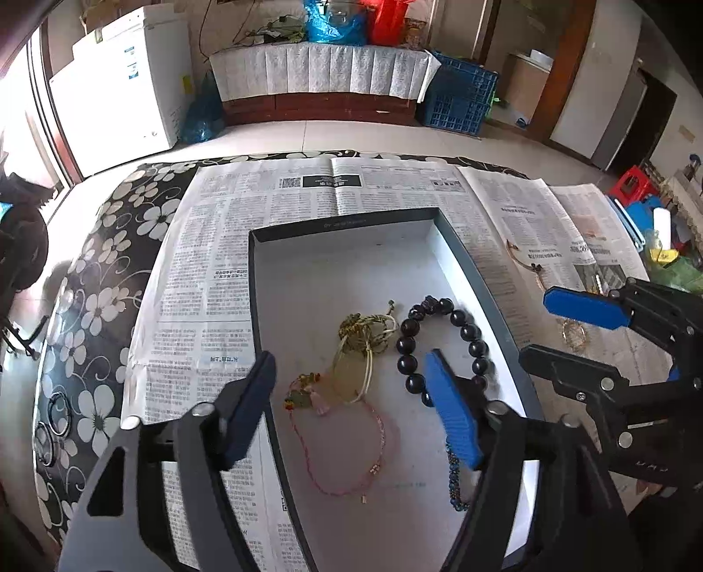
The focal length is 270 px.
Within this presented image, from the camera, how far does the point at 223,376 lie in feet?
0.583

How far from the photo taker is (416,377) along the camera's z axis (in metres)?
0.178

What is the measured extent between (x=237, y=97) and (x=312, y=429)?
1637mm

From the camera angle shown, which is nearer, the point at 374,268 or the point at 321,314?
the point at 321,314

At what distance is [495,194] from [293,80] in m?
1.348

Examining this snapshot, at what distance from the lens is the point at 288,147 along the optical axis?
1.161 metres

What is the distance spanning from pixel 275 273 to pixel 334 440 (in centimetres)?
13.8

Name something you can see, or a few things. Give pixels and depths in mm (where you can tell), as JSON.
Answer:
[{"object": "shallow white box", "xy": [343, 263], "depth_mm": 236}, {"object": "thin pink string bracelet", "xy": [351, 441]}, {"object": "gold cord ornament", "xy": [365, 329]}, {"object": "black bead bracelet", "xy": [440, 344]}, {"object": "floral black cloth", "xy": [87, 309]}]

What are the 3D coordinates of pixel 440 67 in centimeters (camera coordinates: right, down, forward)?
(52.6, -125.5, 108.0)

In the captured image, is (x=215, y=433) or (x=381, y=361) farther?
(x=381, y=361)

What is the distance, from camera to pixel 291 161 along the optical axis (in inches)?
12.88

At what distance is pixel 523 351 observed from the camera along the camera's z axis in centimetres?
11.0

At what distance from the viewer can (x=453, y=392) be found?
0.083 m

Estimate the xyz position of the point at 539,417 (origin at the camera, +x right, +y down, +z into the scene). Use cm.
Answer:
(13.4, 8.9, 13.8)

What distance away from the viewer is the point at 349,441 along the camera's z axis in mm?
158

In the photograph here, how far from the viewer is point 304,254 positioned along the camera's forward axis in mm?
227

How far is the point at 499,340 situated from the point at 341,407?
126 millimetres

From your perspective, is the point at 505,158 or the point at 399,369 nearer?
the point at 399,369
